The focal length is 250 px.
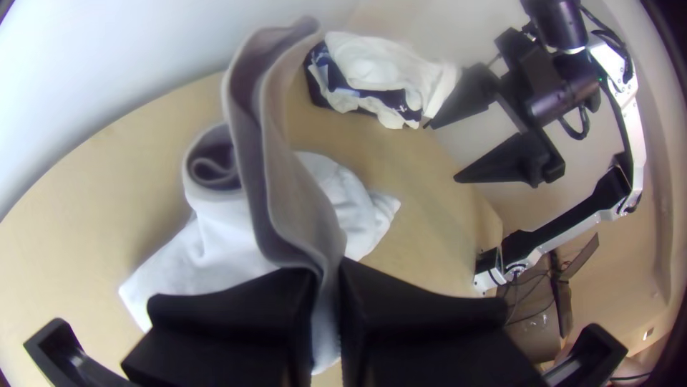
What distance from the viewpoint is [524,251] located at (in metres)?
0.368

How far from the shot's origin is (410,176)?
0.486m

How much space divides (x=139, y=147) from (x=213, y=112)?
129 mm

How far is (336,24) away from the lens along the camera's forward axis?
2.502 feet

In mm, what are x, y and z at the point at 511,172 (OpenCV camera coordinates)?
(161, -23, 171)

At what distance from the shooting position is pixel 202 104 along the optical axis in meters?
0.339

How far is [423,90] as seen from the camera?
1.445 ft

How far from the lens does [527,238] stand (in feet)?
1.242

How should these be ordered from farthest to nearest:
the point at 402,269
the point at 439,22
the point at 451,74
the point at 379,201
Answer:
the point at 439,22 → the point at 451,74 → the point at 402,269 → the point at 379,201

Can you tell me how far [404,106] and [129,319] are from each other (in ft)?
1.927

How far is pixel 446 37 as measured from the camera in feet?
2.347

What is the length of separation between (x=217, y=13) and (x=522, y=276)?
3.923ft

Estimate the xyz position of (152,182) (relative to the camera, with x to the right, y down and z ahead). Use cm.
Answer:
(-21.7, -2.0, 25.4)

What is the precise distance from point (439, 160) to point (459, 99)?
383 mm

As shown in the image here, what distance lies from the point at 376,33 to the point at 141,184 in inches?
38.43

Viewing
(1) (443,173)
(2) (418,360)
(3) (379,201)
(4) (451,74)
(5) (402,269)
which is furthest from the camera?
(1) (443,173)

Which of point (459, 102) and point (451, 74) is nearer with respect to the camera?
point (459, 102)

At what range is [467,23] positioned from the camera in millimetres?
626

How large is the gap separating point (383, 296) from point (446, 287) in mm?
417

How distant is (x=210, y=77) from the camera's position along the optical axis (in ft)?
1.224

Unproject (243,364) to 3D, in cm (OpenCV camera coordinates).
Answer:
(-1.4, 2.9, 3.4)

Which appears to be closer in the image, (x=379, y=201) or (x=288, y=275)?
(x=288, y=275)

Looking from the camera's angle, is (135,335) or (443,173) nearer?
(135,335)
